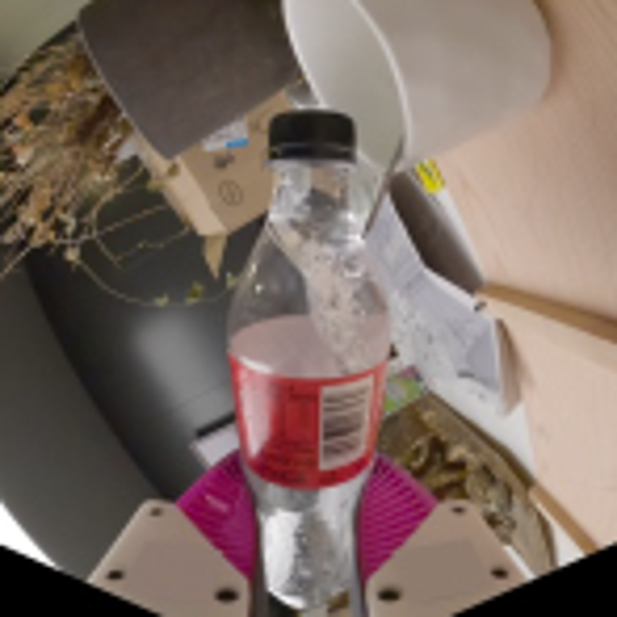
Of the white cup seen at column 426, row 52 and the spot at pixel column 241, row 266, which lies nearer to the camera? Use a full sentence.

Between the white cup seen at column 426, row 52 and the spot at pixel column 241, row 266, the lens is nearest to the white cup seen at column 426, row 52.

how far away is the spot at pixel column 102, row 384 from the camera in this shot
A rough figure will do. Use a full sentence.

The range from the camera to the spot at pixel column 102, row 384 is 2.4 m.

Tell me if the spot at pixel column 405, row 417 is farther away than the spot at pixel column 52, row 69.

yes

How far is the spot at pixel column 216, row 128 from me, looking through this camera? A rough figure will do. Use a full sentence.

The spot at pixel column 216, row 128 appears at a camera distance of 0.3 m.

What depth would a depth sensor at the camera report for the spot at pixel column 35, row 363? A rough figure will do. Use a full sentence.

In camera coordinates, the spot at pixel column 35, row 363 has a depth of 2.0 m.

i need the depth for the spot at pixel column 81, row 325
A rough figure will do. Use a full sentence.

From where the picture was taken, the spot at pixel column 81, row 325 is about 2.3 m away.

How much is the distance from the spot at pixel column 216, row 128 to the white cup seen at column 426, row 52? A rough figure will do. Use a full sentence.

Measured point to point, the spot at pixel column 216, row 128 and the white cup seen at column 426, row 52 are 0.3 m apart.

